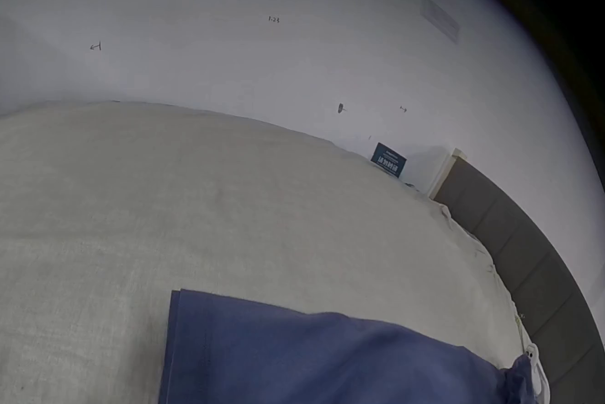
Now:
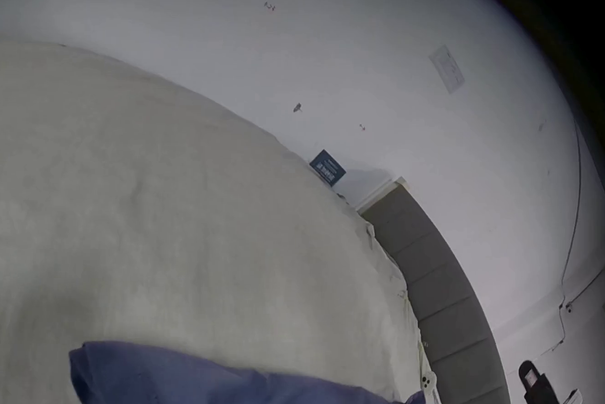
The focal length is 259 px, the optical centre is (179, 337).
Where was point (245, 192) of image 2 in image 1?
[313, 188]
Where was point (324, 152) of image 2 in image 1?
[380, 144]
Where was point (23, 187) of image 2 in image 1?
[128, 200]
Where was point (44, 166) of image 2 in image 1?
[140, 185]
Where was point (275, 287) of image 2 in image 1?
[358, 258]
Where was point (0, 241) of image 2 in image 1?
[117, 233]
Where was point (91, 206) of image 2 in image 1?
[185, 207]
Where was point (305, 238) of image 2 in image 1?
[379, 220]
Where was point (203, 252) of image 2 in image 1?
[285, 232]
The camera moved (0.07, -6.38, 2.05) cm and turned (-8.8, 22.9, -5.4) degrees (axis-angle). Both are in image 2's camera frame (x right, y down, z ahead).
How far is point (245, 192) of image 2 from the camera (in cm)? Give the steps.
Same point in image 1: (313, 188)
Lens distortion: too large to triangulate
Depth by eye ≈ 33.4 cm
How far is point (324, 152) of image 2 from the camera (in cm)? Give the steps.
Same point in image 1: (380, 144)
Lens distortion: too large to triangulate
Depth by eye ≈ 81.9 cm
